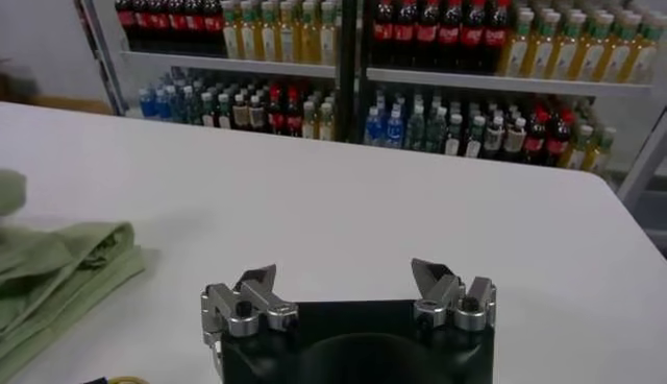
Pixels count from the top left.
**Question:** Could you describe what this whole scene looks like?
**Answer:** A two-fingered metal gripper reaches over a plain white table, with a crumpled green cloth lying at the left. Behind the table, shelves hold rows of bottled drinks, including dark ones with red labels, yellowish ones and clear or bluish ones. Part of a small round yellowish object shows at the bottom edge.

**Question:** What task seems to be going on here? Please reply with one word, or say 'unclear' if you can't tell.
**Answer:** Unclear

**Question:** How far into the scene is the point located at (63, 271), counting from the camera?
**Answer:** 12.7 in

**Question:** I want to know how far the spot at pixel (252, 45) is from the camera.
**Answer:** 49.5 in

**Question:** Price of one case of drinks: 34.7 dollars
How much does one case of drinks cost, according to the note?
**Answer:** One case of drinks costs 34.7 dollars.

